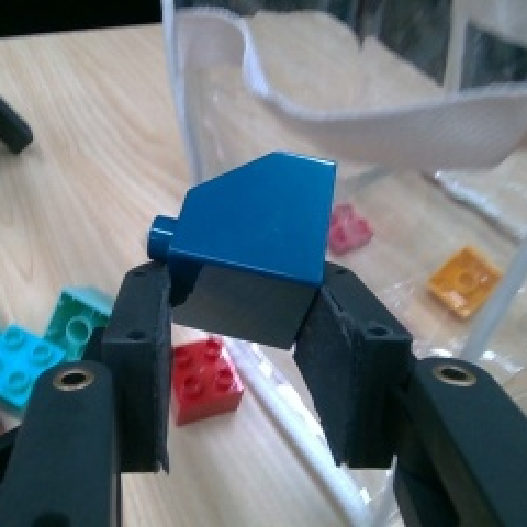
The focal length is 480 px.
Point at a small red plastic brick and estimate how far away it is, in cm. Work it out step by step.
Position in the image: (205, 378)
Endpoints: (194, 342), (212, 417)
Span in pixels = √((212 - 194)² + (417 - 342)²) = 77 px
True span ≈ 3.5 cm
Distance from the camera = focal length × true span / span in pixels = 480 × 3.5 / 77 = 21.8 cm
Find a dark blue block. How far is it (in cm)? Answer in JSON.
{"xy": [240, 247], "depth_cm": 10.0}
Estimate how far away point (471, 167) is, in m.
0.140
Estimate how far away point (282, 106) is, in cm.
16.7
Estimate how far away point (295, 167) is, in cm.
12.1
